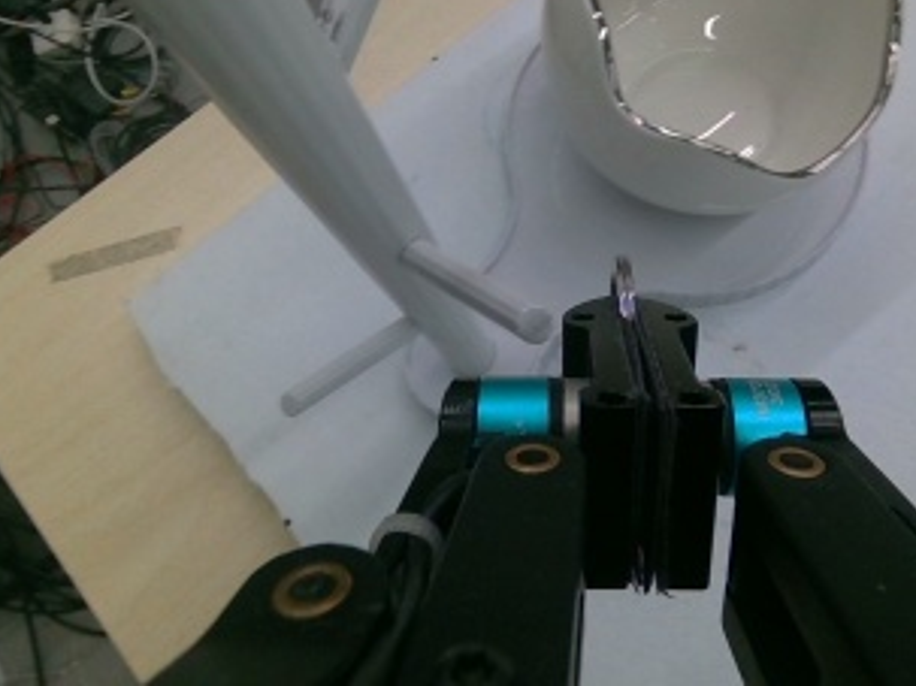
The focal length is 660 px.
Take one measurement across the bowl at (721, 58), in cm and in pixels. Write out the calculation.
Real span ≈ 12.3 cm
Edges: (557, 87), (890, 87)
Span in pixels = 890 - 557 = 333 px
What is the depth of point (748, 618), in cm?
7.3
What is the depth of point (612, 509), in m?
0.084
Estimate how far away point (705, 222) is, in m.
0.288
